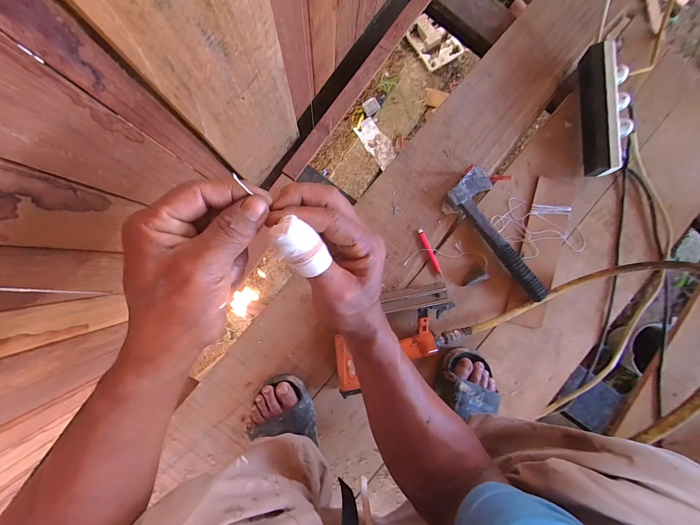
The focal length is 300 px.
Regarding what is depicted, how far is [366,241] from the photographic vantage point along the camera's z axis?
0.23 metres

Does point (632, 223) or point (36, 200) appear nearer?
point (36, 200)

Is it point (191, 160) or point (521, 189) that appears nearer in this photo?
point (191, 160)

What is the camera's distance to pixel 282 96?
0.43 m

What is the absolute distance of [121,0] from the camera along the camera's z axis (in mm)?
183

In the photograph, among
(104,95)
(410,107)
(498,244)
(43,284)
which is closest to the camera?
(104,95)

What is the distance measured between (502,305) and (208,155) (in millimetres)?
590

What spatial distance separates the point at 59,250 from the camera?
28.0 cm

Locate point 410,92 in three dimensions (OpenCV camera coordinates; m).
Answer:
(0.298, -0.842, 1.493)

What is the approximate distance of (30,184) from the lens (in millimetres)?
221

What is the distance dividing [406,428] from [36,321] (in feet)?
1.30

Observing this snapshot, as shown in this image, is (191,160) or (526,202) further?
(526,202)

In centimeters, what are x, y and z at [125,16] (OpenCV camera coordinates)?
(-14.2, -15.6, 19.1)

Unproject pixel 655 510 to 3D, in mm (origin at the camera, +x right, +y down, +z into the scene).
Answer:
(219, 178, 216)

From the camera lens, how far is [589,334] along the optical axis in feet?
2.06

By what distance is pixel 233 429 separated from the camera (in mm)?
574

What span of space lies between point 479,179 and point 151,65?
0.56 m

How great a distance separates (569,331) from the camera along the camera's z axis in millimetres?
630

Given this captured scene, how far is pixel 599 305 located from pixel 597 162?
0.29 metres

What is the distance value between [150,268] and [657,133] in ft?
3.12

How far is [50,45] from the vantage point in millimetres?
181

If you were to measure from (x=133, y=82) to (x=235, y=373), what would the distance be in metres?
0.49

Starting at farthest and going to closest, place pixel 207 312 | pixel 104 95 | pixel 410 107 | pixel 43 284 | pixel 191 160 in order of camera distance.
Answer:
pixel 410 107 > pixel 191 160 > pixel 43 284 > pixel 104 95 > pixel 207 312
